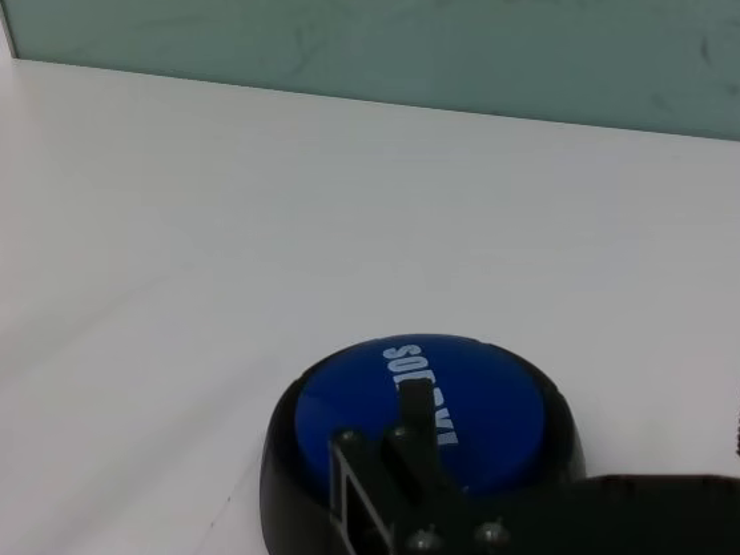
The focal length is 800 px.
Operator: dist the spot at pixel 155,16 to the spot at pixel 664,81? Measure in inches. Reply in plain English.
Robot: roughly 14.7 inches
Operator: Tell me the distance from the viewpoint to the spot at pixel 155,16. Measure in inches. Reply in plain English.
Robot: It's roughly 24.1 inches from the lens.
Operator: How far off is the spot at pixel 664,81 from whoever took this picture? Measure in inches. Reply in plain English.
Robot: I'd say 17.9 inches.
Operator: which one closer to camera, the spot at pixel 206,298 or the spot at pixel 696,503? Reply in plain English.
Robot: That would be the spot at pixel 696,503.
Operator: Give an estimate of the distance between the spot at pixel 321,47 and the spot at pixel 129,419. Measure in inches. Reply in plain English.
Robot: roughly 13.8 inches
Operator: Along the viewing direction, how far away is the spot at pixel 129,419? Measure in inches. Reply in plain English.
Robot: About 10.7 inches from the camera.
